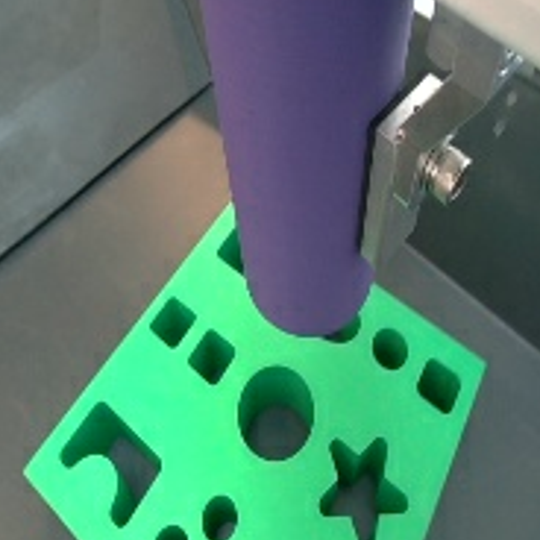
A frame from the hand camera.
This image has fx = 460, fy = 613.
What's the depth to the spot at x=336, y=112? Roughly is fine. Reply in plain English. Measured from the camera, the spot at x=336, y=112 is 11 cm away.
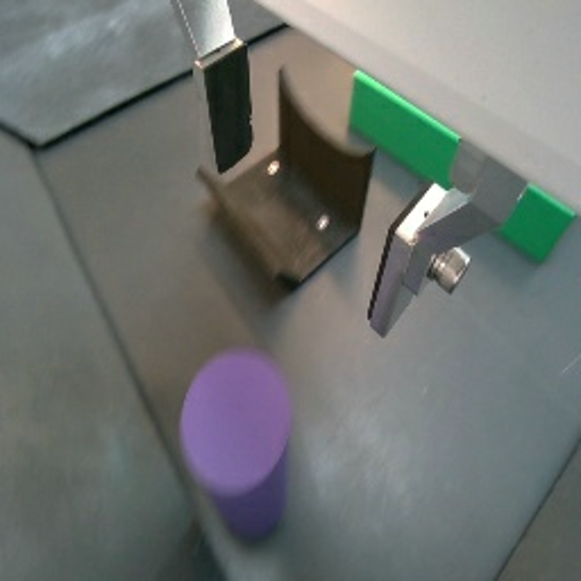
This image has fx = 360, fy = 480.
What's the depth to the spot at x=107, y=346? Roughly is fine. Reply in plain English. Measured from the camera, the spot at x=107, y=346 is 27 cm away.
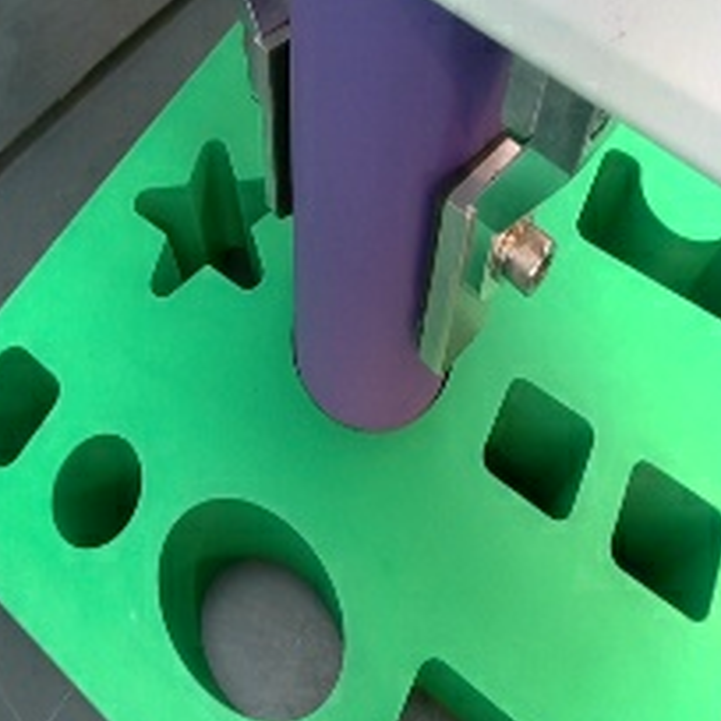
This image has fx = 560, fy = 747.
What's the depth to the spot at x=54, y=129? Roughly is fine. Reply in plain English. Measured from the camera, the spot at x=54, y=129 is 28 cm away.
